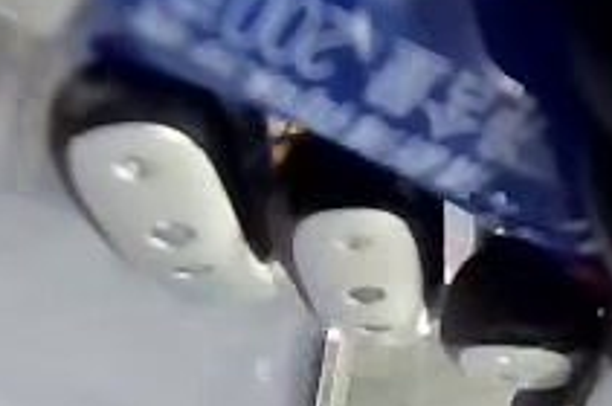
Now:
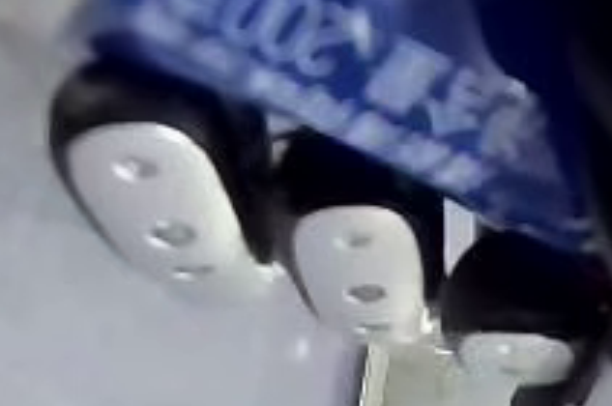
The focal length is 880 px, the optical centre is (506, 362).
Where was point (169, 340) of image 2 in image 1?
[116, 326]
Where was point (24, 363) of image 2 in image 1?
out of view
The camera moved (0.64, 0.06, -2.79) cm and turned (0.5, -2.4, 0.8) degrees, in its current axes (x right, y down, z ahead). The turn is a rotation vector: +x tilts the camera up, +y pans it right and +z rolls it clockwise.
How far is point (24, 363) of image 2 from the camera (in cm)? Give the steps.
Match in image 1: out of view, so can't triangulate
Depth ≈ 36.0 cm
